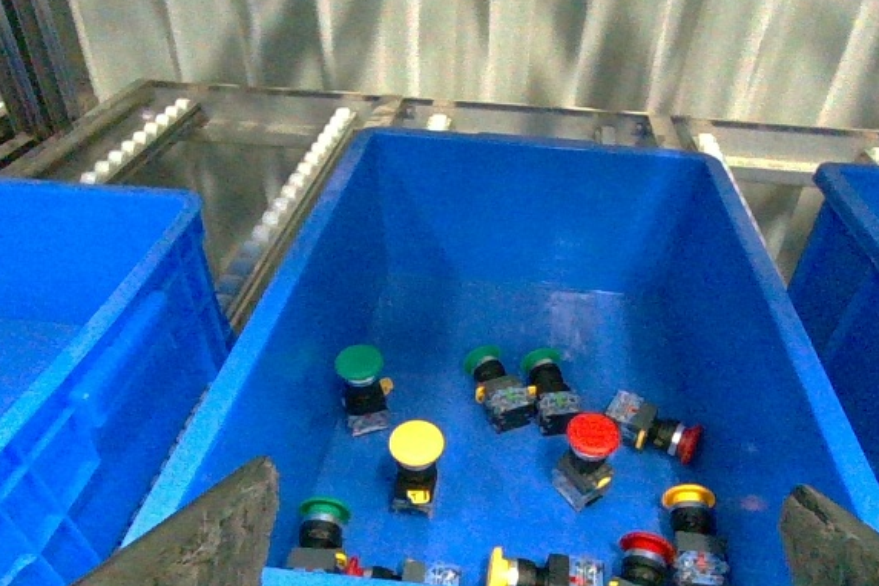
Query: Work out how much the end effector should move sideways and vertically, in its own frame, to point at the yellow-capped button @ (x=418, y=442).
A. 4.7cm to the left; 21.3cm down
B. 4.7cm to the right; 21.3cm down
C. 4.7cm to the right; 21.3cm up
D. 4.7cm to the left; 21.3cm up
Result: A
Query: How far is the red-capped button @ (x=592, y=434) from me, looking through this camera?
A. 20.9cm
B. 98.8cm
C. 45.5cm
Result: C
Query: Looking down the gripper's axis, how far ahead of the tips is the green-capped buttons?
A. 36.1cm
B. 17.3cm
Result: A
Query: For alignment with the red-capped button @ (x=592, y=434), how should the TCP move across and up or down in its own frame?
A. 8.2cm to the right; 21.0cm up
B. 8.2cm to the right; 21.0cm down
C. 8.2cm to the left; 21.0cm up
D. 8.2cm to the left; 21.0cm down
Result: B
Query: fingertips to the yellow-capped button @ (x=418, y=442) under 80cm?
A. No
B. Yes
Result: B
